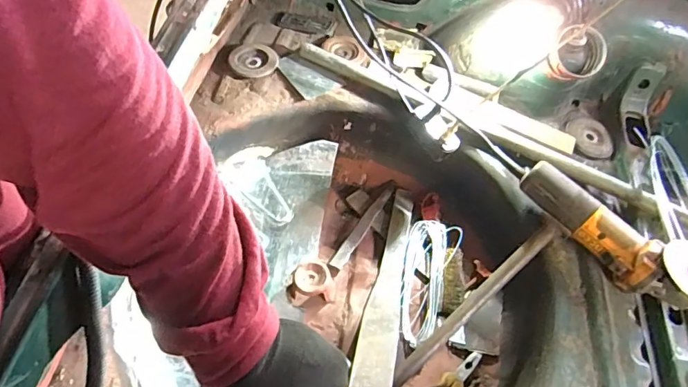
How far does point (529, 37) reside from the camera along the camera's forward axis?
0.818 m

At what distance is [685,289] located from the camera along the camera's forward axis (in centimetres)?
61.8

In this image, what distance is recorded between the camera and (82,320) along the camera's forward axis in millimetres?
393

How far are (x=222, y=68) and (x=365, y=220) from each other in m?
0.378

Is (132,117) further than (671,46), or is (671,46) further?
(671,46)

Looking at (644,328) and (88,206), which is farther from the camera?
(644,328)

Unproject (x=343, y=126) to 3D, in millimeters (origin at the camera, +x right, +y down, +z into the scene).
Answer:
(-1, -125, 900)

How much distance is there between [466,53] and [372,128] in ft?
0.714

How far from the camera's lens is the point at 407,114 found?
0.819m

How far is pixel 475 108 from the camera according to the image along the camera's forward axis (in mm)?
873

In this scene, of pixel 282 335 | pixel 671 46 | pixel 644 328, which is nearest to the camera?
pixel 282 335

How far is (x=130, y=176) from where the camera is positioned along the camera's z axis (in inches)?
10.18

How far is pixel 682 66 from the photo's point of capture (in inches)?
32.91

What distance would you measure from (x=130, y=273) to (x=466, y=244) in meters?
0.716

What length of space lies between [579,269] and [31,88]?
71.3 centimetres

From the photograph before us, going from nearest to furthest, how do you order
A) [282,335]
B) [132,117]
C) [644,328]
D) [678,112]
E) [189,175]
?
1. [132,117]
2. [189,175]
3. [282,335]
4. [644,328]
5. [678,112]

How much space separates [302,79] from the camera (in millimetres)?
884

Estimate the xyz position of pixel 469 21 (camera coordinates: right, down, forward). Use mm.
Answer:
(233, -320, 902)

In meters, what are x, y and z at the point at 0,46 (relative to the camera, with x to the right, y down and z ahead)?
(-0.139, -0.060, 0.197)

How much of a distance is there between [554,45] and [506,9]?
0.380 ft

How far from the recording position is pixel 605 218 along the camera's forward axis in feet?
2.220

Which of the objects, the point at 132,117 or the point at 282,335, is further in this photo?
the point at 282,335

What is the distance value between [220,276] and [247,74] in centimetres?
63.5
